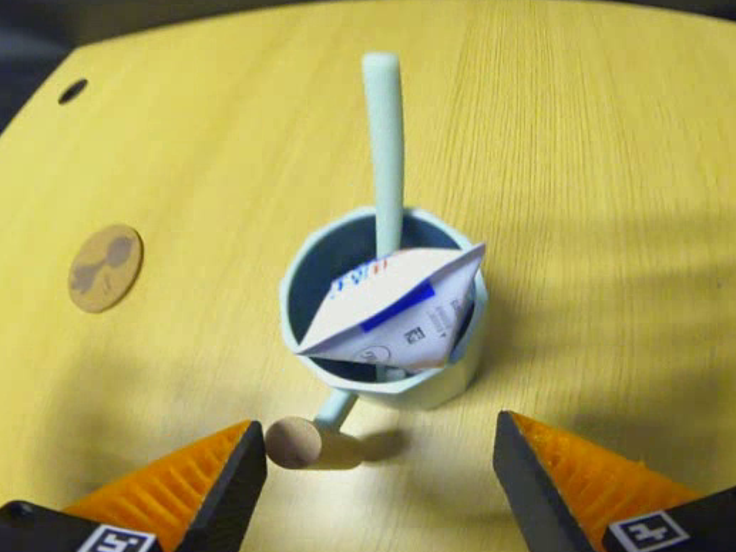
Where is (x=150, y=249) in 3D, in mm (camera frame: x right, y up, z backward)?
(-162, 19, -313)

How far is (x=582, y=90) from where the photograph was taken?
30.7cm

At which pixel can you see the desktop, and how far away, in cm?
[675, 249], 23.6 cm

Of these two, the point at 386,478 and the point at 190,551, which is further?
the point at 386,478

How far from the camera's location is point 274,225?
0.295 metres

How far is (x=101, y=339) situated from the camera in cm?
28.7

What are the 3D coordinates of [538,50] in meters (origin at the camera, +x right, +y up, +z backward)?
(0.152, 0.223, -0.337)

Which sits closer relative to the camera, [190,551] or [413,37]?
[190,551]

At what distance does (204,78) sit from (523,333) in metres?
0.408

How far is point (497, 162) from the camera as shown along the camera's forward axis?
296mm

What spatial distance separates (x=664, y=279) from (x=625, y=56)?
0.793 feet

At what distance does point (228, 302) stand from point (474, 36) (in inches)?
13.38

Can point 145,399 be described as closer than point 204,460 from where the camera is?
No

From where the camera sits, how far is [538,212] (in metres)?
0.271

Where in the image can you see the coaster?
(106, 268)

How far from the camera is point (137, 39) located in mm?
527

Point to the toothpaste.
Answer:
[397,313]

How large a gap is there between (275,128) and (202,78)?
0.155 metres

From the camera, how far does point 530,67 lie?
33.0 centimetres

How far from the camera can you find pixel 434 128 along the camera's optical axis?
1.058 ft
